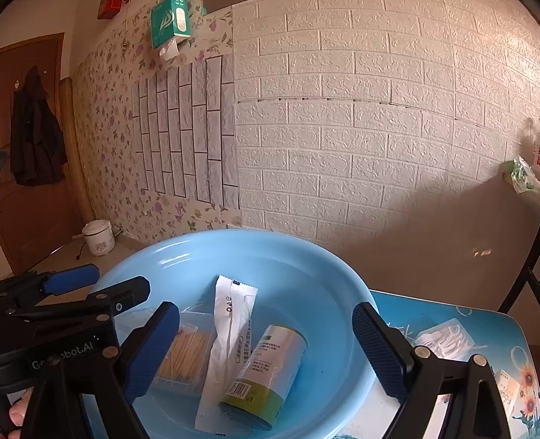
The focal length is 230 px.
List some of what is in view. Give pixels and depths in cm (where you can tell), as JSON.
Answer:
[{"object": "light blue basin", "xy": [303, 265], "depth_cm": 24.4}, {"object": "small cream box", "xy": [506, 391]}, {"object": "long white sachet", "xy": [228, 337], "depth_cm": 20.4}]

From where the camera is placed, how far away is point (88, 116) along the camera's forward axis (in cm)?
117.9

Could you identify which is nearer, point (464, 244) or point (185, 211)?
point (464, 244)

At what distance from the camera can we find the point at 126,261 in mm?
216

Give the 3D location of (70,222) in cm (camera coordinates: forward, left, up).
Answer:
(154.9, 183.7, 2.4)

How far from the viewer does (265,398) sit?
13.3 centimetres

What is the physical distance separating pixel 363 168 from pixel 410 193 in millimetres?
160

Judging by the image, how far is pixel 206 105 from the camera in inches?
30.34

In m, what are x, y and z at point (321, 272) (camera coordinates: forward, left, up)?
(0.225, -0.052, -0.053)

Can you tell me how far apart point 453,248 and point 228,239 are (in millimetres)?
706

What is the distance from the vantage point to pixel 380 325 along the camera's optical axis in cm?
8.5

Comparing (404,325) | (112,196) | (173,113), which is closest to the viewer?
(404,325)

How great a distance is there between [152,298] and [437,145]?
0.72 metres

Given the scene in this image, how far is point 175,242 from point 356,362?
0.23m

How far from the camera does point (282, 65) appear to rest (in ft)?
1.97

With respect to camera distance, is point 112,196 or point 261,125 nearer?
point 261,125

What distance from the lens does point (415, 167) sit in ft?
1.82

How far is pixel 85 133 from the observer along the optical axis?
50.19 inches
